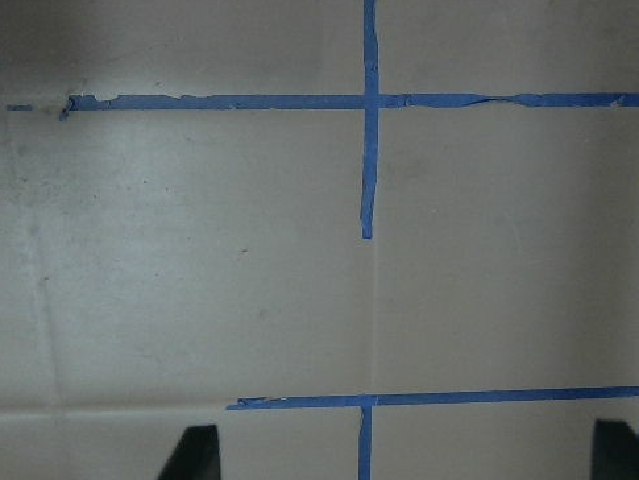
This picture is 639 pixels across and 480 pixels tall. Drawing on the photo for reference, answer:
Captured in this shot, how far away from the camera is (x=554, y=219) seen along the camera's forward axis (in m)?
0.457

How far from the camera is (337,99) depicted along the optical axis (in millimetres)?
430

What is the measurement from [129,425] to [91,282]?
0.408ft

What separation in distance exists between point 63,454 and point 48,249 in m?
0.175

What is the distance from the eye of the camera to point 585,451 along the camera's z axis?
1.709ft

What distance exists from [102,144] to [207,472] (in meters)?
0.349

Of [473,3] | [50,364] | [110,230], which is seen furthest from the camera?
[50,364]

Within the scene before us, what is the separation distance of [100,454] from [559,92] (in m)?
0.457

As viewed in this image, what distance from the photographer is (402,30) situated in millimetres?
415

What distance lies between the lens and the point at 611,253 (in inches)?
18.32

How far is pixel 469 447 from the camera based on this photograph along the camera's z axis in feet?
1.701

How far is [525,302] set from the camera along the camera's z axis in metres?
0.478

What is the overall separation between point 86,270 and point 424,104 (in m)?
0.278

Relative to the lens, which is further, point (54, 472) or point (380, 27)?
point (54, 472)

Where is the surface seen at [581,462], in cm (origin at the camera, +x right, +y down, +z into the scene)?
(22.7, 19.2, 52.4)

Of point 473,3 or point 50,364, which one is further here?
point 50,364

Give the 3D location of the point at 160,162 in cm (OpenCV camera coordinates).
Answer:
(-11.3, -5.5, 44.3)

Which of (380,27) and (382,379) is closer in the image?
(380,27)

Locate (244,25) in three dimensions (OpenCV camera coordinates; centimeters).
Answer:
(-5.1, -14.5, 41.4)

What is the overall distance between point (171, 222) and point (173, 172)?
38 millimetres

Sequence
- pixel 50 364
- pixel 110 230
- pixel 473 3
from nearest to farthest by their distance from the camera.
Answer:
pixel 473 3 < pixel 110 230 < pixel 50 364

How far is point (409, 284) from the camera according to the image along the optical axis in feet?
1.551

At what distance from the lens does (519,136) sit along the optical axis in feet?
1.434
